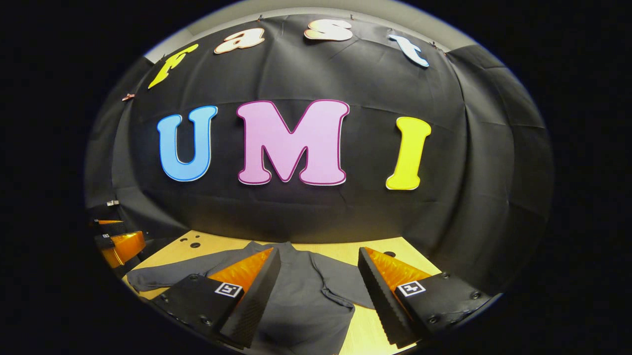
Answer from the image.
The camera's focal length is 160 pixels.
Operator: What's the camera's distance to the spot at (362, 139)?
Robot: Close to 0.510 metres.
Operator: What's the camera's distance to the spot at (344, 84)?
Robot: Close to 0.459 metres.
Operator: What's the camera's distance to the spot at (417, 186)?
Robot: Close to 0.580 metres.
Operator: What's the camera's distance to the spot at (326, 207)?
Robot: Close to 0.585 metres.
